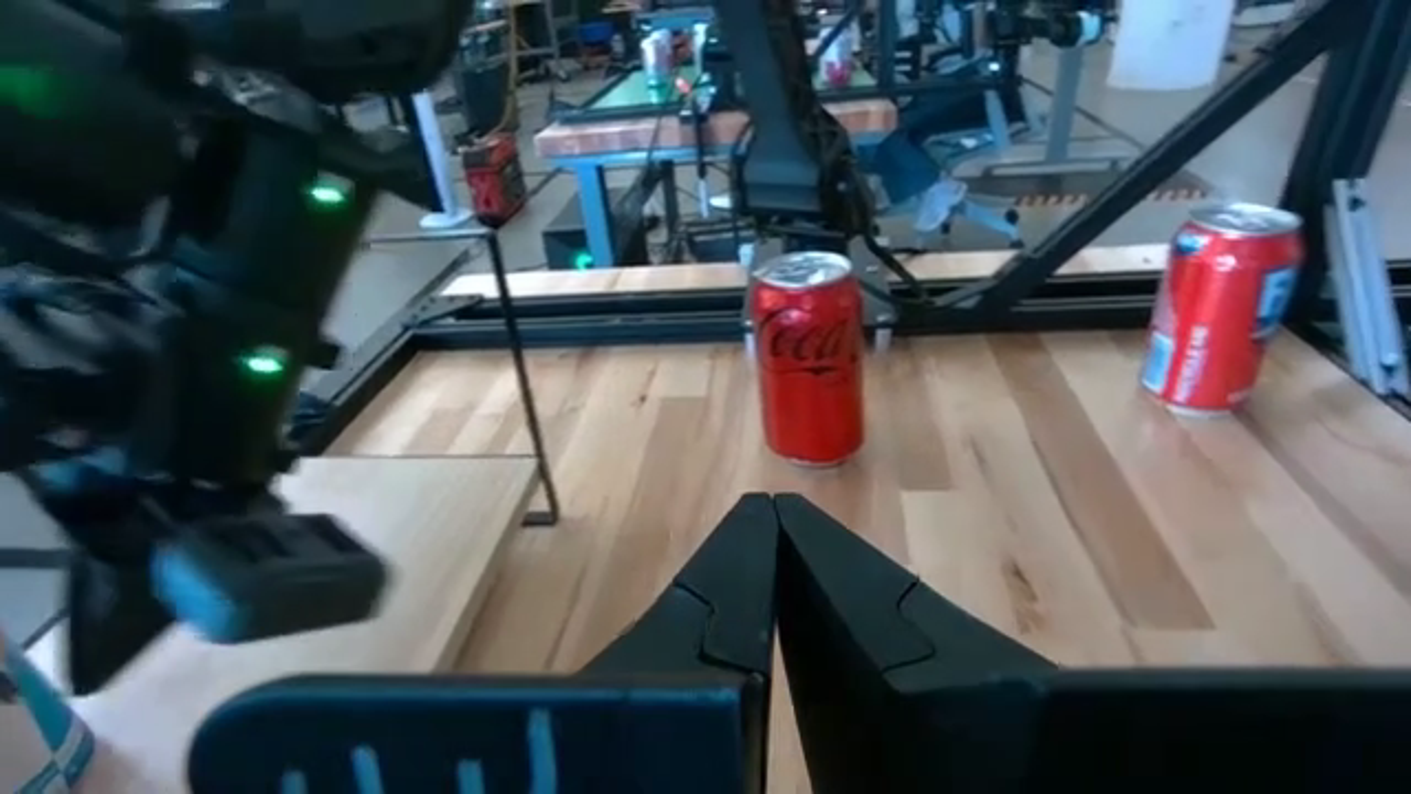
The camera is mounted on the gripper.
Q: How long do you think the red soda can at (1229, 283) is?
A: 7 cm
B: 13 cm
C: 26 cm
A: B
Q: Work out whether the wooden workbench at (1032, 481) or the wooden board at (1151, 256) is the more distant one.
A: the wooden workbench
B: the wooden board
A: B
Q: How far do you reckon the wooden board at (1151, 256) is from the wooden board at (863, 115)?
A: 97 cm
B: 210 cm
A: A
